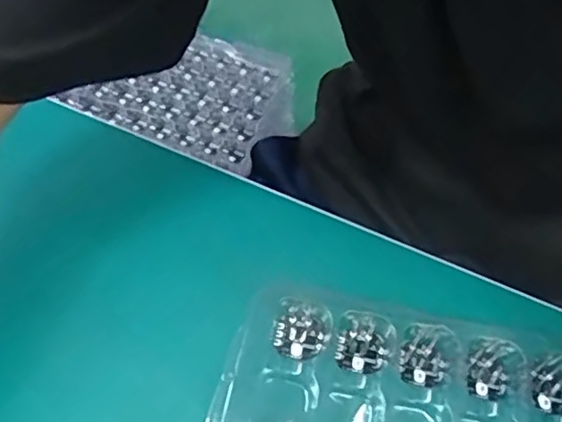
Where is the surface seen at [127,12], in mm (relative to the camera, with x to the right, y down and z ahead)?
(-61, -80, 250)

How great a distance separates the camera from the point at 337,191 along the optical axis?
0.48m

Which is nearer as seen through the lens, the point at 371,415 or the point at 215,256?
the point at 371,415

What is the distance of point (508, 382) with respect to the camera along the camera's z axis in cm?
30.2

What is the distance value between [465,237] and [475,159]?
10.4 cm

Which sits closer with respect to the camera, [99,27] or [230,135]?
[99,27]

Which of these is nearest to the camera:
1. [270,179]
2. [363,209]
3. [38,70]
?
[38,70]

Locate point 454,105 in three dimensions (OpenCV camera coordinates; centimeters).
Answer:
(8.8, -5.4, 30.6)

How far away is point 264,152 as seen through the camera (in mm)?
524

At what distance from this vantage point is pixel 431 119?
13.37 inches

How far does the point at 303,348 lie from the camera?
308 millimetres

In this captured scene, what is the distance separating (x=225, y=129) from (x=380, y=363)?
50.4cm

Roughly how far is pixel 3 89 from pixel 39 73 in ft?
0.05

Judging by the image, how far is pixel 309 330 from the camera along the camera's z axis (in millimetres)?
312

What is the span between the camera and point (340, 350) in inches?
12.11

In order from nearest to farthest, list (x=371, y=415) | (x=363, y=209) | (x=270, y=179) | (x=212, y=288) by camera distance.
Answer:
1. (x=371, y=415)
2. (x=212, y=288)
3. (x=363, y=209)
4. (x=270, y=179)

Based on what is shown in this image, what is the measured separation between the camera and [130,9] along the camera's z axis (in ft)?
0.82

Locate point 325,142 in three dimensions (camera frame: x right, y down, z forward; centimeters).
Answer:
(3.7, -5.6, 50.1)

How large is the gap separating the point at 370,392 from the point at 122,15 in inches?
7.99

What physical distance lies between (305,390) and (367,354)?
3.6 centimetres

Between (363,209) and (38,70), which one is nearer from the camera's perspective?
(38,70)

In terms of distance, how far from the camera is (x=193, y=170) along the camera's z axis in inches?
14.73

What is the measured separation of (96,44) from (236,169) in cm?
48.6
